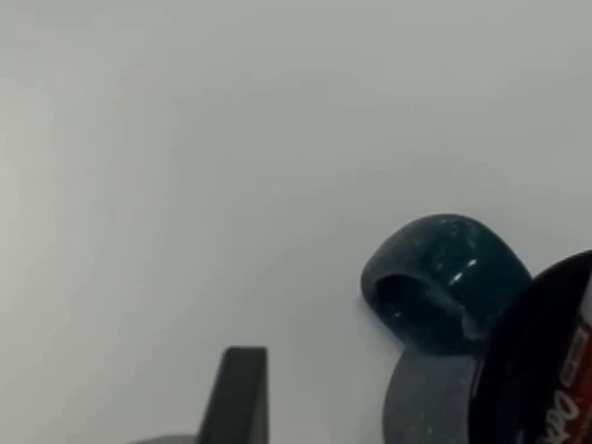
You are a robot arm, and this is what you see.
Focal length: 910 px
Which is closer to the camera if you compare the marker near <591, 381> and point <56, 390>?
marker near <591, 381>
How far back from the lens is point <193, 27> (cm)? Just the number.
34.5
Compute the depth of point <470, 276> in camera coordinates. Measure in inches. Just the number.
10.5
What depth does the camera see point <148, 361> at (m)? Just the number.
0.316
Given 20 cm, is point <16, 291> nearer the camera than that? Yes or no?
no
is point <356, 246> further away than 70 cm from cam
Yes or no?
no
